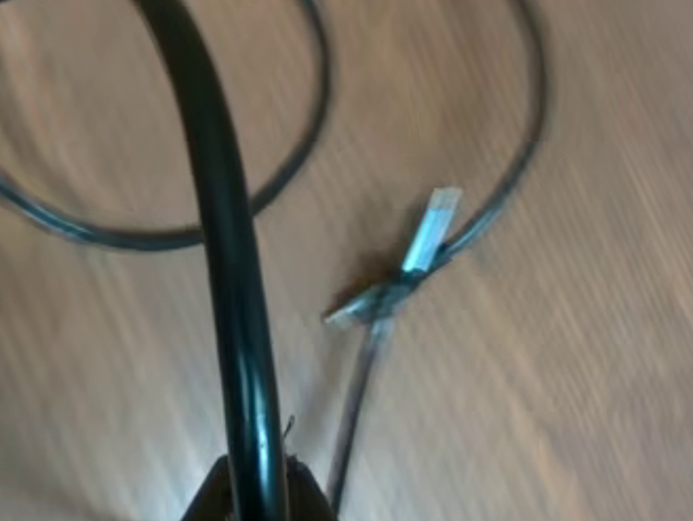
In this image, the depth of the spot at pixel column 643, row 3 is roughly 0.313 meters.
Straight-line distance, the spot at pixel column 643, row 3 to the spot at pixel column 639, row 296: 0.131 meters.
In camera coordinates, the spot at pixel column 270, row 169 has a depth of 0.227 meters.
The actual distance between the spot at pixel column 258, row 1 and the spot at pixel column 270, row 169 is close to 0.060 meters.
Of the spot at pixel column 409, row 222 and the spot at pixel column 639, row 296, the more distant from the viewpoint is the spot at pixel column 639, row 296.
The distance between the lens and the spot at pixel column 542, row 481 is 0.254 meters.
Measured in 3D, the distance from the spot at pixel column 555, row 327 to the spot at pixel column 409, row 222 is 0.071 meters.
